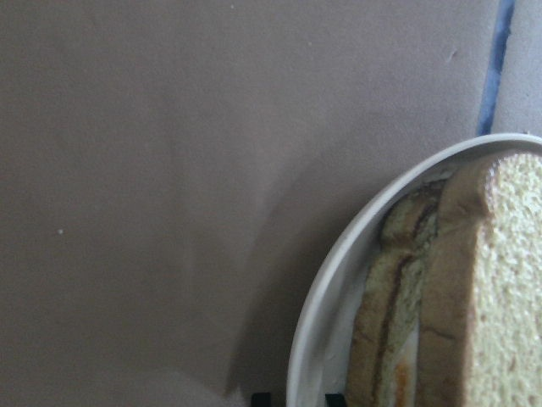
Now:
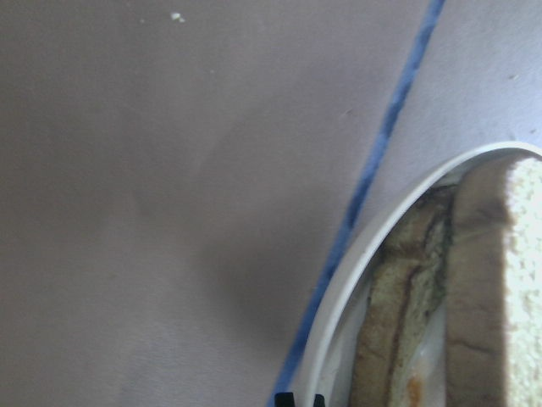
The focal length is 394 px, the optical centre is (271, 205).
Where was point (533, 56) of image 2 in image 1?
out of view
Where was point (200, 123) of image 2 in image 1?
[344, 83]
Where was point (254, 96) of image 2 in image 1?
[390, 33]
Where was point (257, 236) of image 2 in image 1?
hidden
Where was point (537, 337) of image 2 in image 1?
moved
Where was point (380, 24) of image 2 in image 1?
out of view
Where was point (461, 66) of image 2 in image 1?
out of view
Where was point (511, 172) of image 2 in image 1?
moved
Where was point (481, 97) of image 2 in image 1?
out of view
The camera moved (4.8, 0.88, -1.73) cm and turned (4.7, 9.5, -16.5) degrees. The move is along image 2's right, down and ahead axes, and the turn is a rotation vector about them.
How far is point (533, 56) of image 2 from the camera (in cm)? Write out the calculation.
Match in image 1: out of view, so can't triangulate
Depth by eye ≈ 30.4 cm
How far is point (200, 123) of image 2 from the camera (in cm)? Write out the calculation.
Match in image 1: (344, 83)
Lens distortion: small
Without the rotation = (344, 83) rotated by (-4.7, -9.5, 16.5) degrees = (304, 135)
Parallax in x = 304 - 200 = 104 px
Pixels from centre = 304 - 271 = 33 px
Depth = (focal length * move right - pixels from centre * move ahead) / parallax = (394 * 4.8 - 33 * (-1.73)) / 104 = (1891.2 - (-57.09)) / 104 = 1948.29 / 104 = 18.7 cm
